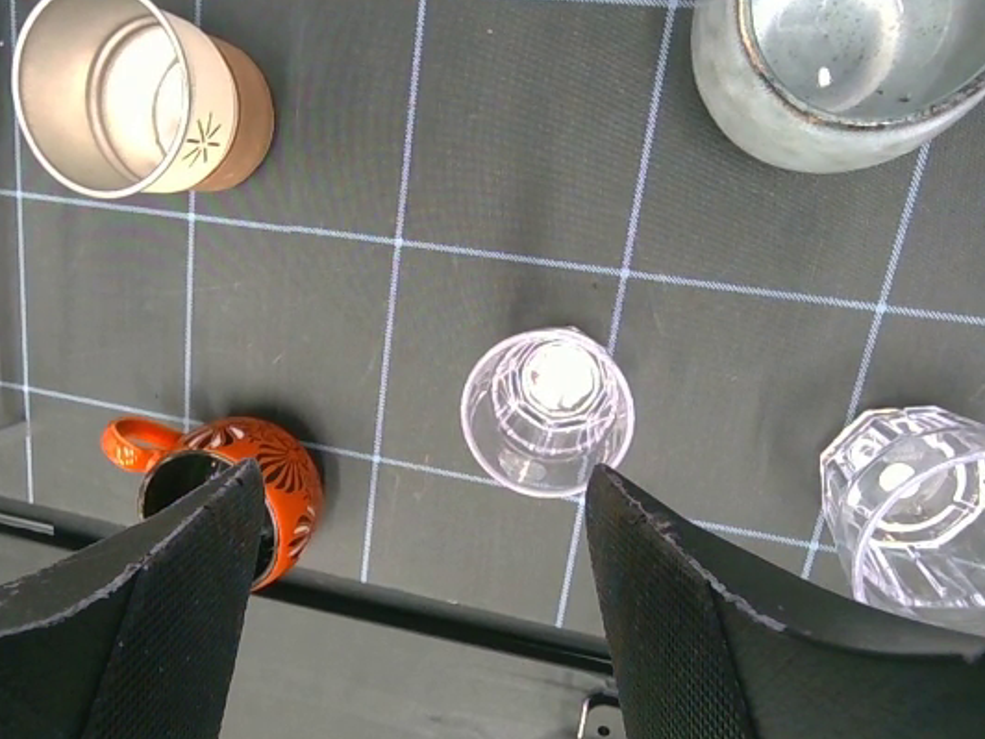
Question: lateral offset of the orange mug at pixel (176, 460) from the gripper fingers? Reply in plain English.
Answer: 117 mm to the left to line up with the orange mug at pixel (176, 460).

